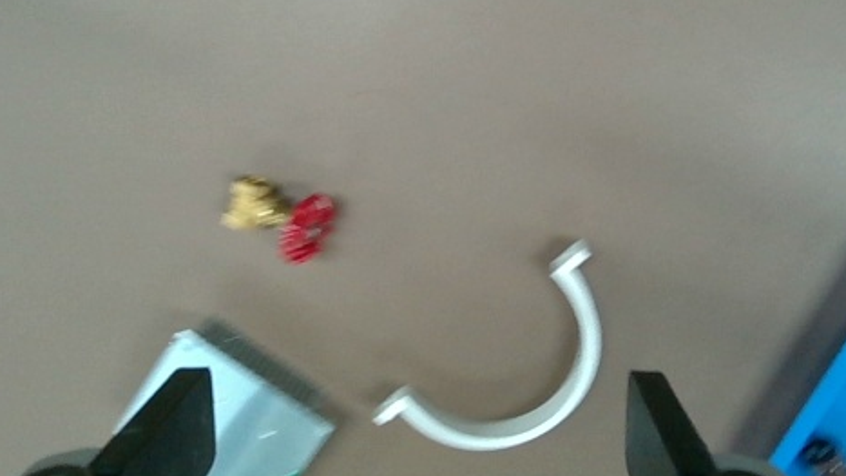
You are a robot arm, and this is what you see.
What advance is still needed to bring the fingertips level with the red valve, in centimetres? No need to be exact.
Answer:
31
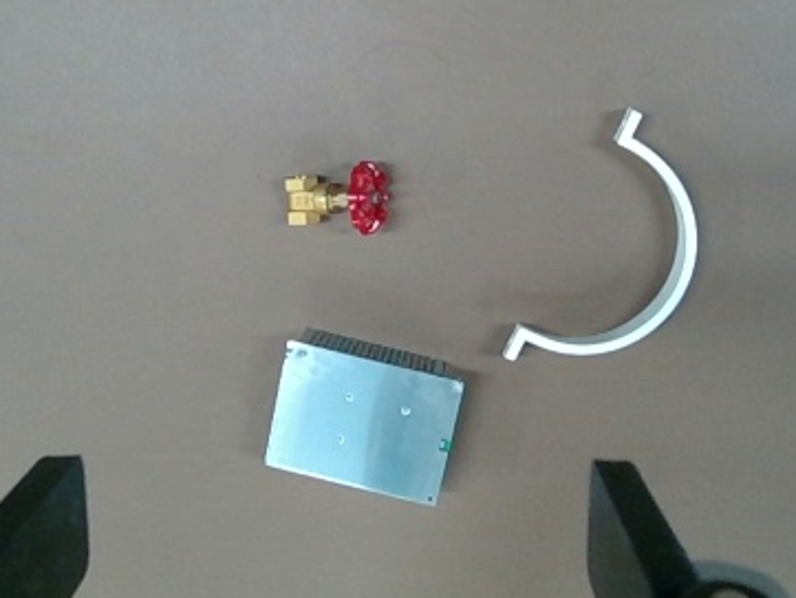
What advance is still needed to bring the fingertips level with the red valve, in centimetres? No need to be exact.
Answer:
43
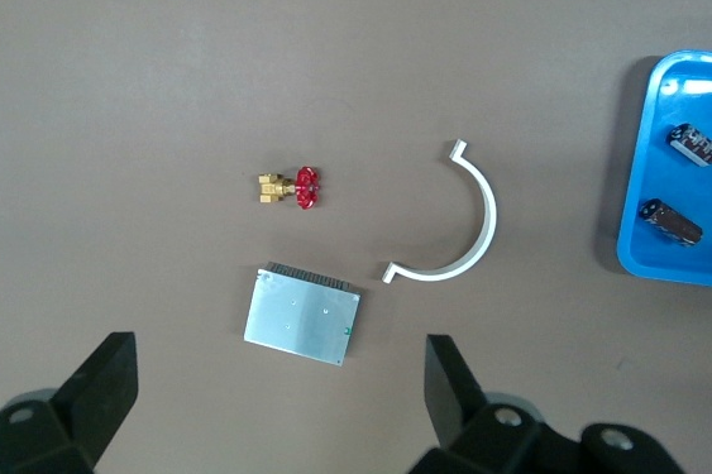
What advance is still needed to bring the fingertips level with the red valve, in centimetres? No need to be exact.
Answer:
43
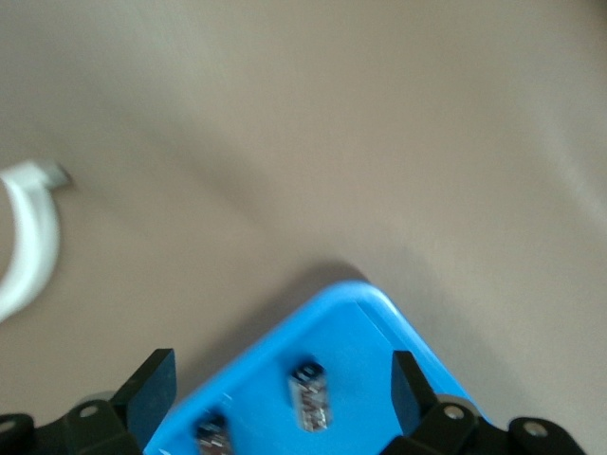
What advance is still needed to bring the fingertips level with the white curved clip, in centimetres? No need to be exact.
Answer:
9
